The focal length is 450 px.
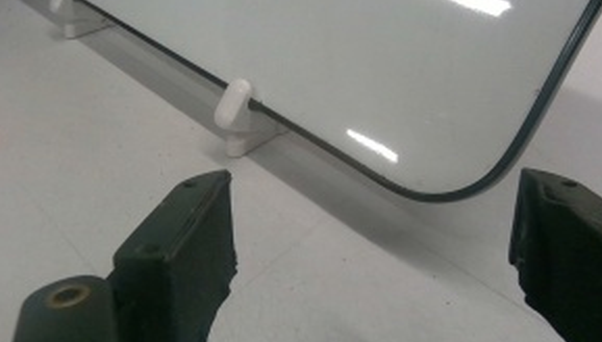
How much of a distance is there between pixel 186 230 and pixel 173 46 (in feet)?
0.574

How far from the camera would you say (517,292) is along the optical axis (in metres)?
0.158

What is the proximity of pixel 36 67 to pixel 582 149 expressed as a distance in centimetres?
30.6

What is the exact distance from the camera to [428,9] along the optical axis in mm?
159

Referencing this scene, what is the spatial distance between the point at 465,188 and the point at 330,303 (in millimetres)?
61

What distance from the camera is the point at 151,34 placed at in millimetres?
242

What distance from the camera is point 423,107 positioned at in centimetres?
15.8

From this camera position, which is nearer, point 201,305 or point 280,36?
point 201,305

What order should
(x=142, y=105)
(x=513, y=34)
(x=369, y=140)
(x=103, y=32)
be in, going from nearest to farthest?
(x=513, y=34), (x=369, y=140), (x=142, y=105), (x=103, y=32)

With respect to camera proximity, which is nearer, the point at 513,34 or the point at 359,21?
the point at 513,34

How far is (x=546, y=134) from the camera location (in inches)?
8.76

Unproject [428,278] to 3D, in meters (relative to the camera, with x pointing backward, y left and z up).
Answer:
(-0.164, -0.047, -0.040)

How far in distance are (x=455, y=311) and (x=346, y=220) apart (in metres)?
0.055

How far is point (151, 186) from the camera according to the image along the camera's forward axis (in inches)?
8.03

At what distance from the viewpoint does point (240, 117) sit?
0.200 meters

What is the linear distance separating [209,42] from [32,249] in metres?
0.114

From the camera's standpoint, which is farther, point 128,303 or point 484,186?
point 484,186

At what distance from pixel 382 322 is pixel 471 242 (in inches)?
2.02

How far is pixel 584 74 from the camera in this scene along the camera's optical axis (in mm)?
262

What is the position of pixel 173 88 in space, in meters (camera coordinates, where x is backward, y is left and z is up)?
(-0.260, 0.071, 0.046)

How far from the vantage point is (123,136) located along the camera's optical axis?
0.753 feet

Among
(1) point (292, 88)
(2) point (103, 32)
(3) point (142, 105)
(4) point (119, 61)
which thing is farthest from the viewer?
(2) point (103, 32)

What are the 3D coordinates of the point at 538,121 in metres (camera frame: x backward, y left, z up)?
(-0.139, -0.076, 0.016)
